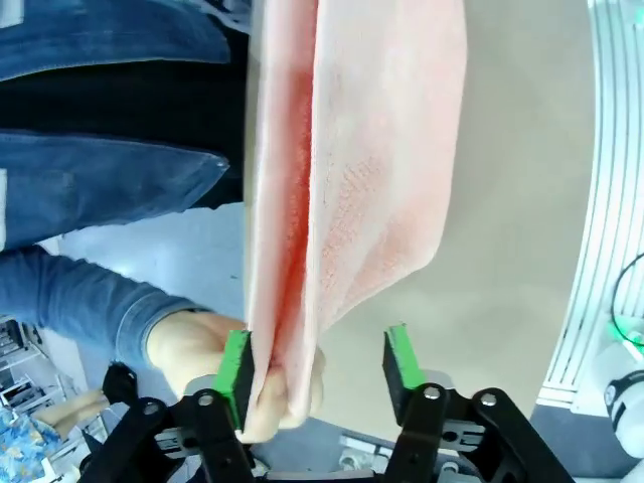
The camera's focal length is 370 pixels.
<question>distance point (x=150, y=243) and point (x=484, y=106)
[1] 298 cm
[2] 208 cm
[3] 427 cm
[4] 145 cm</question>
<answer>[2] 208 cm</answer>
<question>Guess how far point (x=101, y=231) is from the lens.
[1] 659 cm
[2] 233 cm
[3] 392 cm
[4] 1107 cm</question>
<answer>[2] 233 cm</answer>
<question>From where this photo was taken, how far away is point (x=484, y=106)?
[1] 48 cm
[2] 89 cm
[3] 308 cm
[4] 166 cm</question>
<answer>[1] 48 cm</answer>
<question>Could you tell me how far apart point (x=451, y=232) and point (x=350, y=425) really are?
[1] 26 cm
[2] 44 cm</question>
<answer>[2] 44 cm</answer>
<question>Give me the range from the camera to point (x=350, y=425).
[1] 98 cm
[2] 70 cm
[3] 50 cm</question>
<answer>[2] 70 cm</answer>
